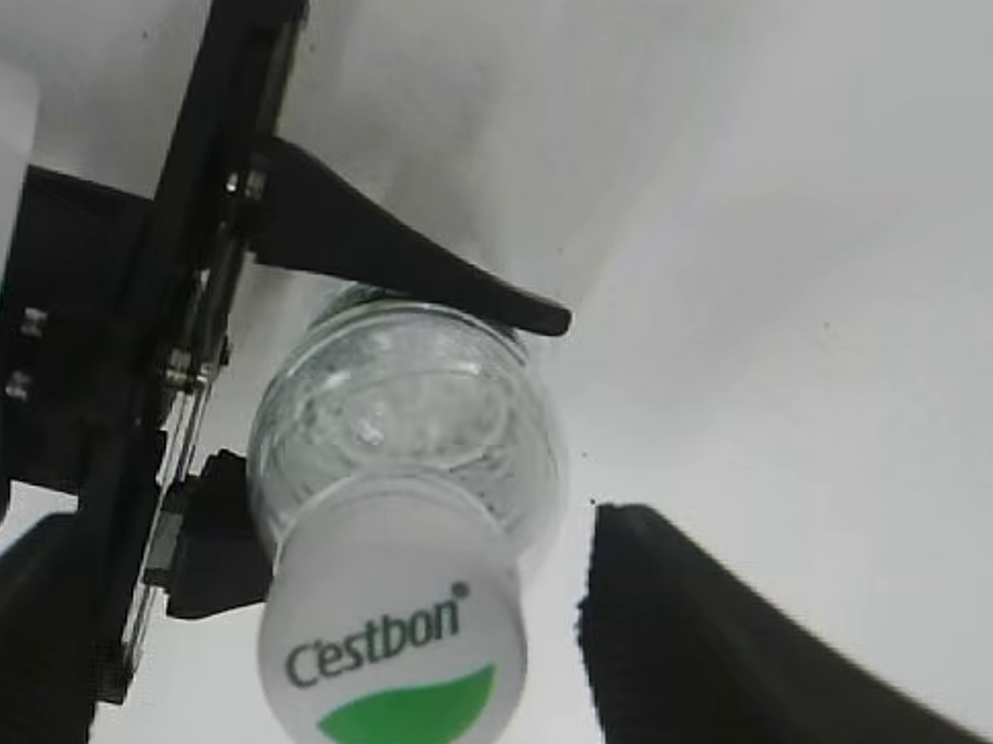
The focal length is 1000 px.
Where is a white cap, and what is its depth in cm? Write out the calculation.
Pixel: (394, 648)
Edges: (261, 629), (522, 629)
Size in pixels = 522 − 261 = 261 px
True size ≈ 3.3 cm
Depth = focal length × true size / size in pixels = 1000 × 3.3 / 261 = 12.6 cm
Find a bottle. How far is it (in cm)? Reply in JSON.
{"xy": [425, 503], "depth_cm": 12.6}
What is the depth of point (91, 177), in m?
0.312
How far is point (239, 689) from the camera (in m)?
0.339
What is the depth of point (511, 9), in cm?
28.8
